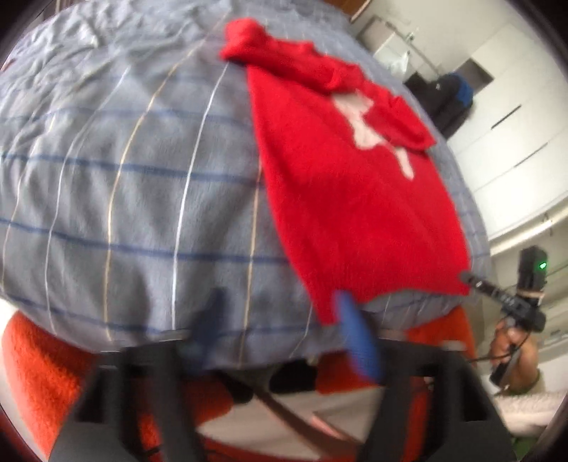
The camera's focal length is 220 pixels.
| camera-to-point (365, 324) distance | 0.09 m |
| more distant: point (439, 85) or point (369, 373) | point (439, 85) |
| point (158, 359) distance to camera | 0.06 m |
